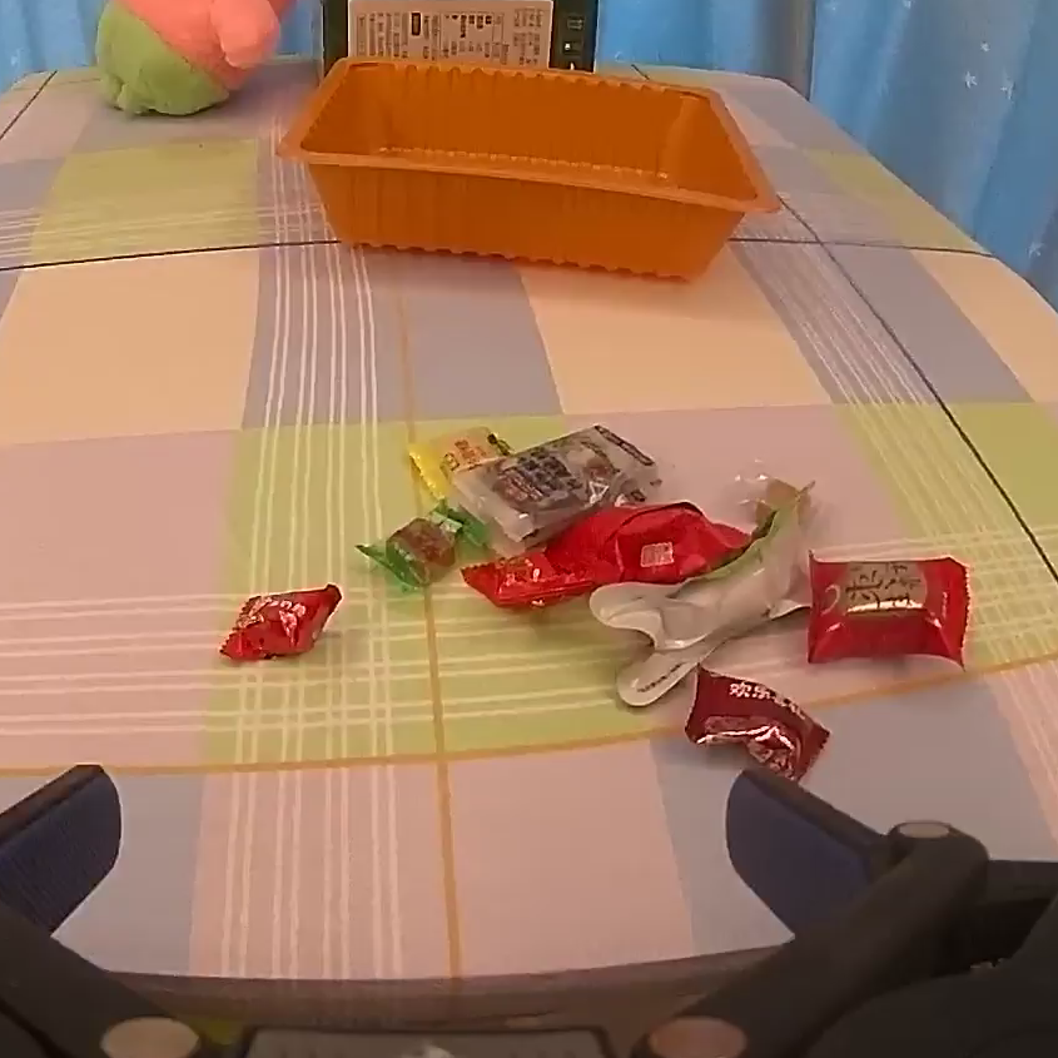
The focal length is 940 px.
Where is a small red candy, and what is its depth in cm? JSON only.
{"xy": [279, 621], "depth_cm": 31.5}
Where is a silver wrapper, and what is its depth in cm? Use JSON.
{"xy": [700, 615], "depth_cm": 32.0}
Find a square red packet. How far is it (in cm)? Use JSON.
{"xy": [887, 611], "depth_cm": 30.9}
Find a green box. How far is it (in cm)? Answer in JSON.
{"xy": [460, 18], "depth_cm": 60.5}
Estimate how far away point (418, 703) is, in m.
0.314
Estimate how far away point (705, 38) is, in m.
0.903
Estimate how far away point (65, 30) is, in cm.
95.9
